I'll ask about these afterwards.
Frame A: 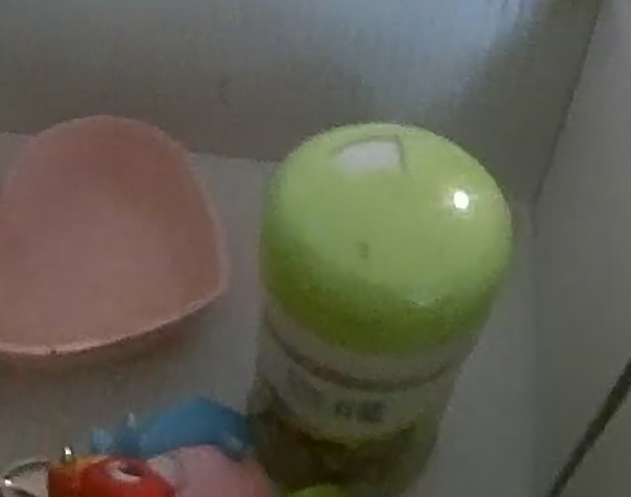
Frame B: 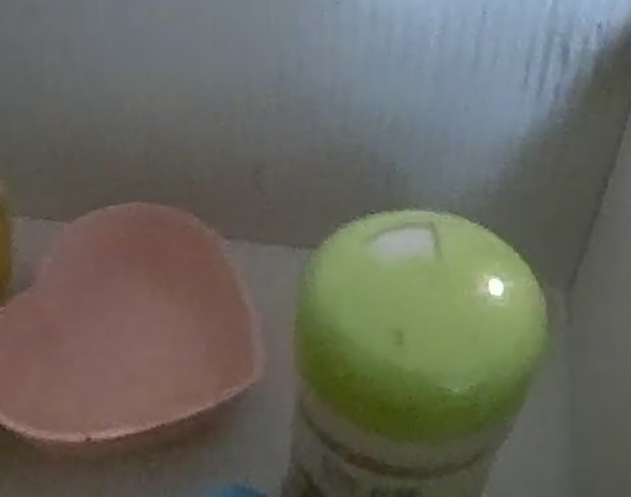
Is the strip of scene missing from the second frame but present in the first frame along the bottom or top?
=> bottom
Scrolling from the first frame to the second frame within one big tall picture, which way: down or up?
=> up
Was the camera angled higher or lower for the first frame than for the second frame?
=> lower
